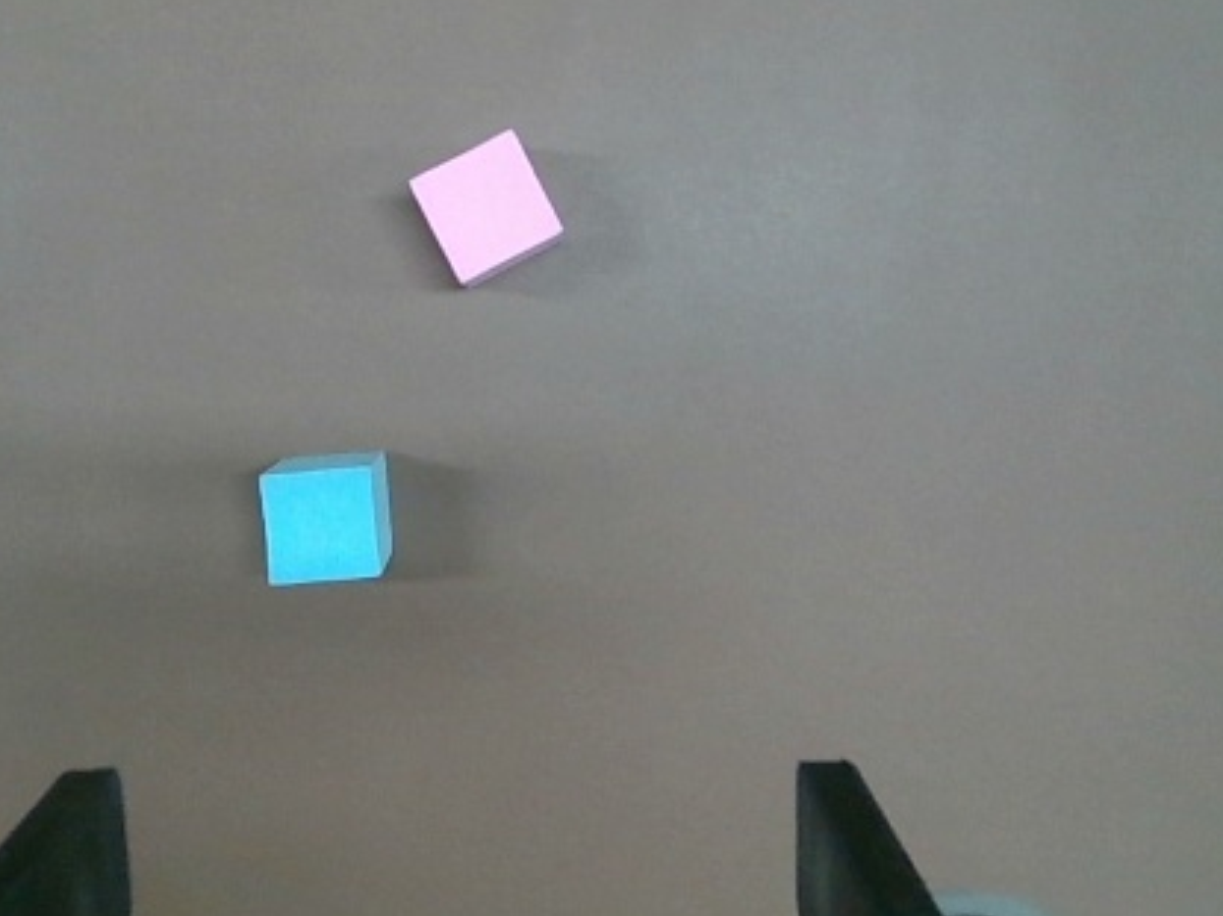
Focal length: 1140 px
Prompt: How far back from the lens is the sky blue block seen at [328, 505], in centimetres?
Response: 58.7 centimetres

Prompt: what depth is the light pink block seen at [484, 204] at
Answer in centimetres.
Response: 59.1 centimetres

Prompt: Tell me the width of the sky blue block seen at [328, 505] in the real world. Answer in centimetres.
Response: 6.2 centimetres

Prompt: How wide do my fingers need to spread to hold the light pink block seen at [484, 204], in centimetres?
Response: 5.9 centimetres

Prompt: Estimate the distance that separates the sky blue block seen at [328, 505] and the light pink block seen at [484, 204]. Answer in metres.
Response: 0.174 metres

